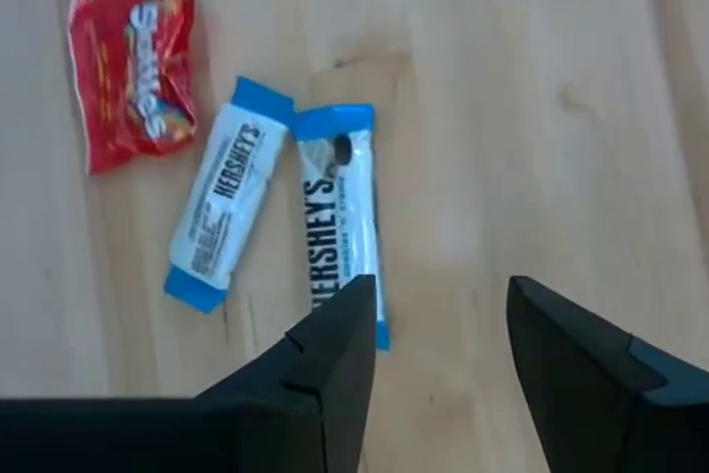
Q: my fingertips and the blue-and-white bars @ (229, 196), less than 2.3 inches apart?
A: No.
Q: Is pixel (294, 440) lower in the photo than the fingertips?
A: Yes.
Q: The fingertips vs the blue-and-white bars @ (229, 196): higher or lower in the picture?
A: Lower.
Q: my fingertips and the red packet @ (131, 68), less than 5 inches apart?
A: No.
